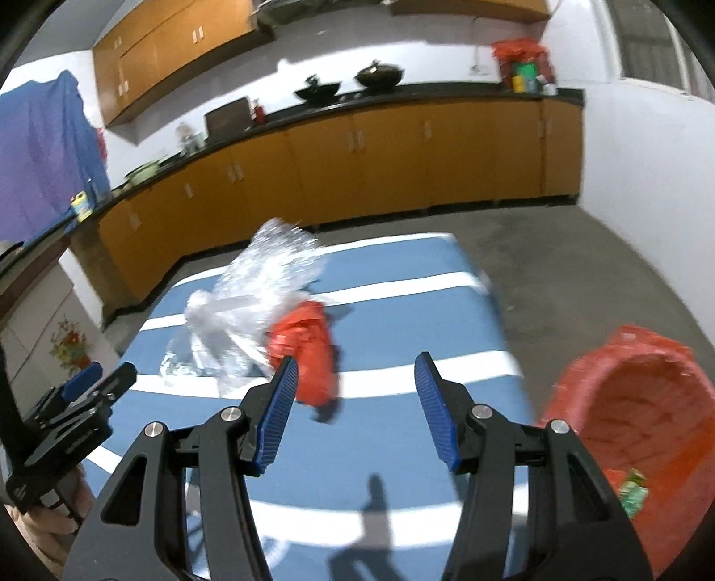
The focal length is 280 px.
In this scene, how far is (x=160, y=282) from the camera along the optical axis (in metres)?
1.686

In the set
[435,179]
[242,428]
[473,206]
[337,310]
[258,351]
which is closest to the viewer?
[242,428]

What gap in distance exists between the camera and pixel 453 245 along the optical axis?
0.401m

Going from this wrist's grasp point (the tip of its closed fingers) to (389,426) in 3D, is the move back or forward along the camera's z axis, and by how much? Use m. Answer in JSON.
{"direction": "forward", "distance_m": 0.072}

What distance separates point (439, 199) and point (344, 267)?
4.524 ft

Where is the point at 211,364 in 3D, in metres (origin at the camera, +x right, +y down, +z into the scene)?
(-0.151, 0.076, 0.252)

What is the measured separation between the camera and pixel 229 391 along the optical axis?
10.14 inches

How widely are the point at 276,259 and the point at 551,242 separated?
1.467 m

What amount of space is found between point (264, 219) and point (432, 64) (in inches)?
65.38

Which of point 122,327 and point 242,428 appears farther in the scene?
point 122,327

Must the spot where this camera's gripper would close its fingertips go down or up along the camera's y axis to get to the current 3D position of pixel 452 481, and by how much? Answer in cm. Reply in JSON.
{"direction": "down", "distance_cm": 9.8}

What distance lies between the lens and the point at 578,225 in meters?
1.282

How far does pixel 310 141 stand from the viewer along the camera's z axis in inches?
54.52

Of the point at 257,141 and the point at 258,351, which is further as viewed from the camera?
the point at 257,141

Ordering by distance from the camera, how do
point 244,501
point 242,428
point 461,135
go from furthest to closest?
point 461,135, point 242,428, point 244,501

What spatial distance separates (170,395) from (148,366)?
93 mm

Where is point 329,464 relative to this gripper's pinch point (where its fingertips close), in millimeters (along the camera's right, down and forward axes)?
(-22, 97, 54)

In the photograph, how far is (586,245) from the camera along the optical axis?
1.117 metres

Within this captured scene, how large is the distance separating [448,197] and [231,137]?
1.378 m

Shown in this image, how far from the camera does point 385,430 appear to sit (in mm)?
199

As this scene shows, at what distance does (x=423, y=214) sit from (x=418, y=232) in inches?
9.11

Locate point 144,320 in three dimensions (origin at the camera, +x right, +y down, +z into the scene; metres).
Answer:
(-1.381, 0.188, 1.398)

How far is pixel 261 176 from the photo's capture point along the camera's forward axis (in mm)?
1507

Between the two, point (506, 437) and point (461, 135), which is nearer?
point (506, 437)

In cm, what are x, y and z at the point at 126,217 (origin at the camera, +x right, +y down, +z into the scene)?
(-152.7, -49.1, 130.9)

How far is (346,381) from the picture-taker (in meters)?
0.246

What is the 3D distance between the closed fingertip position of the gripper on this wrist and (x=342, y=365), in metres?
0.138
